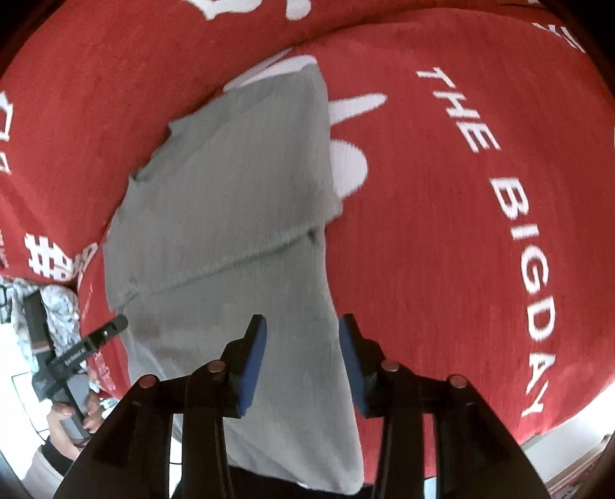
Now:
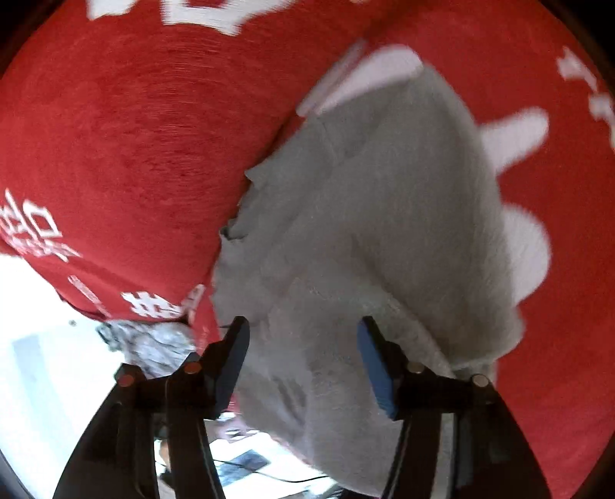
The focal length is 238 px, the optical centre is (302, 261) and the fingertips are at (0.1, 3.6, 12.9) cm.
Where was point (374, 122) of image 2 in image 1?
[266, 94]
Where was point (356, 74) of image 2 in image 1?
[272, 68]
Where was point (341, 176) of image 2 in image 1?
[227, 128]
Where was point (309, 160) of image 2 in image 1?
[215, 119]
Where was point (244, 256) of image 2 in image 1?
[142, 199]
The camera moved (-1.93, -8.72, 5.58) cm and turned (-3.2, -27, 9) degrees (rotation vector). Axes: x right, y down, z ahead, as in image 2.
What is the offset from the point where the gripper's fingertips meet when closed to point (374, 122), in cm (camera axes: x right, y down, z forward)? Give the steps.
Match in image 1: (266, 94)
Lens distortion: too large to triangulate
Estimated depth: about 13.4 cm
Right of the camera: about 4.8 cm
Down from the camera: about -9.3 cm
Offset = (right, down, depth) - fingertips = (4.8, -9.3, 13.4) - (0.1, 3.6, 12.9) = (4.7, -12.9, 0.5) cm
Would closing now pinch that exact spot? no
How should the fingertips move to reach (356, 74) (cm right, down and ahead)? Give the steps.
Match in image 1: (272, 68)
Lens distortion: too large to triangulate
Estimated depth: about 14.7 cm
Right of the camera: about 4.5 cm
Down from the camera: about -15.4 cm
Offset = (right, down, depth) - fingertips = (4.5, -15.4, 14.7) - (0.1, 3.6, 12.9) = (4.4, -19.0, 1.8) cm
Would closing now pinch that exact spot? no
